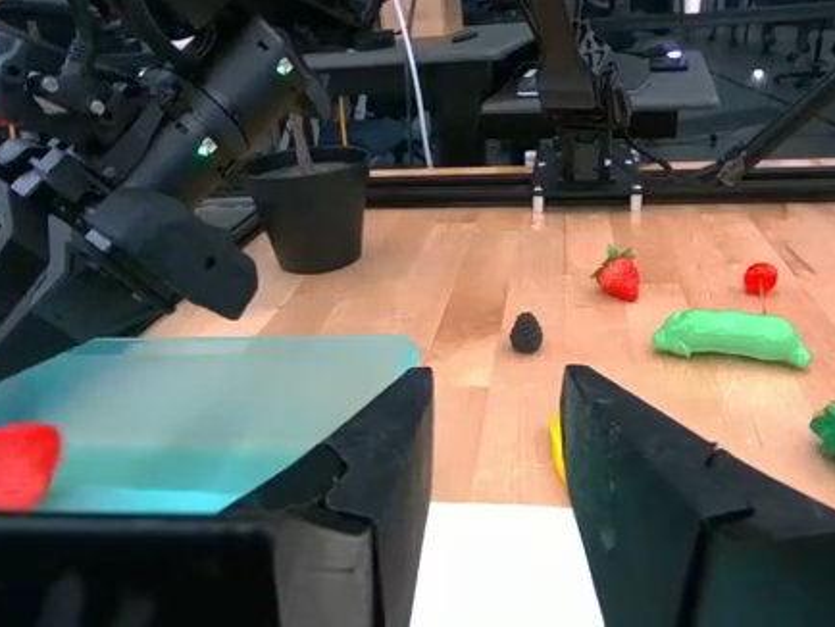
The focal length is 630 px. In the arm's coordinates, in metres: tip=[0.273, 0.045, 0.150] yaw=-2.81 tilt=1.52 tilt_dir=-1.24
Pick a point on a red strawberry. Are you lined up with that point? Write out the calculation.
Red strawberry: pixel (4, 464)
Going straight down, the gripper lands: below the image
Error right in the image ~ -0.230 m
Error up in the image ~ 0.147 m
Image right, in the arm's axes = (cos(yaw), sin(yaw)) = (cos(-2.81), sin(-2.81)) = (-0.946, -0.326)
Image up, in the arm's axes = (-sin(yaw), cos(yaw)) = (0.326, -0.946)
Move = error right * image right + error up * image up = -0.230 * (-0.946, -0.326) + 0.147 * (0.326, -0.946) = (0.266, -0.064) m
New position = tip + move = (0.273, 0.045) + (0.266, -0.064) = (0.539, -0.019) m
Distance to move = sqrt(0.266**2 + (-0.064)**2) = 0.274 m
Lined up (within 0.02 m)? 0.274 >= 0.02, so no
